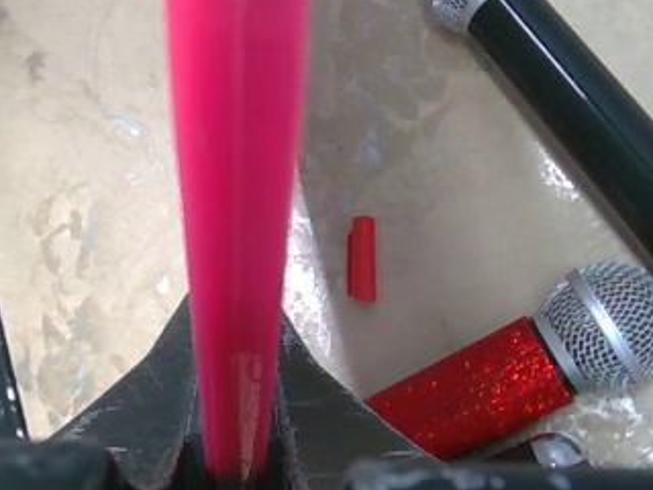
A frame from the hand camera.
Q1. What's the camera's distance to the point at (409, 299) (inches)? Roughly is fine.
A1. I'd estimate 15 inches.

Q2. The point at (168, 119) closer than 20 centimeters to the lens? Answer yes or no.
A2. No

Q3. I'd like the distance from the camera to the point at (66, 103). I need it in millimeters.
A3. Around 482 millimeters.

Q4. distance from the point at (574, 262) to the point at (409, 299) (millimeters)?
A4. ~75 millimeters

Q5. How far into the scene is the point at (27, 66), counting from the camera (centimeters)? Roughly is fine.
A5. Close to 50 centimeters.

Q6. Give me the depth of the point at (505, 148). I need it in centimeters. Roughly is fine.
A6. About 39 centimeters.

